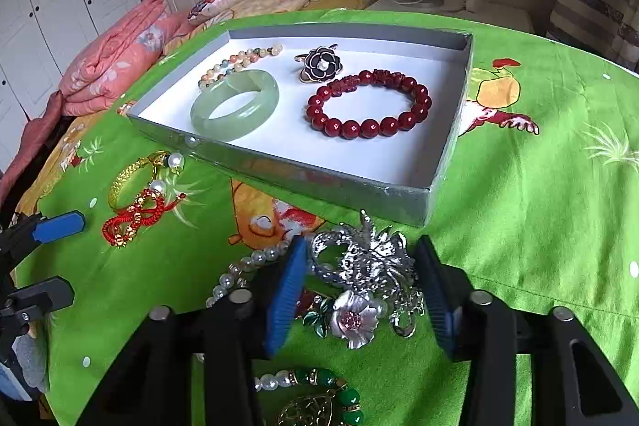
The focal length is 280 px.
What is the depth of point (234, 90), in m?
0.231
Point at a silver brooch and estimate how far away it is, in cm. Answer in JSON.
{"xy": [376, 265], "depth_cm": 11.5}
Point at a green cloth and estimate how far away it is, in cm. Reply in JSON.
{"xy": [546, 224], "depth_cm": 12.4}
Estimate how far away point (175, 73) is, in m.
0.249
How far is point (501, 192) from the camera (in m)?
0.140
